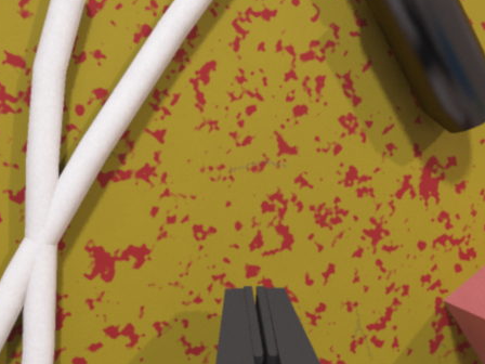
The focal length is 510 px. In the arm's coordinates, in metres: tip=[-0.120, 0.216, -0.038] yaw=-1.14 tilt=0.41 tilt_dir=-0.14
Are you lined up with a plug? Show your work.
Plug: at (425, 27)
Going straight down, the gripper lands at: (240, 292)
Error right in the image ≈ 0.034 m
Error up in the image ≈ 0.056 m
Image right, in the arm's axes = (cos(yaw), sin(yaw)) = (cos(-1.14), sin(-1.14)) = (0.418, -0.909)
Image up, in the arm's axes = (-sin(yaw), cos(yaw)) = (0.909, 0.418)
Move = error right × image right + error up × image up = 0.034 × (0.418, -0.909) + 0.056 × (0.909, 0.418) = (0.065, -0.007) m
Target = tip + move = (-0.120, 0.216) + (0.065, -0.007) = (-0.055, 0.209) m
Length of the move = √(0.065² + (-0.007)²) = 0.065 m
Lined up (within 0.02 m)? 0.065 ≥ 0.02, so no
